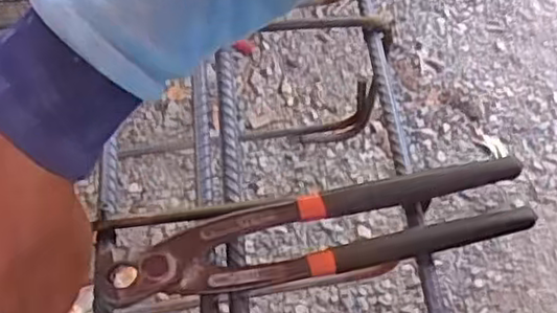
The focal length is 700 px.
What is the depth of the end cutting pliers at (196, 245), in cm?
35.3
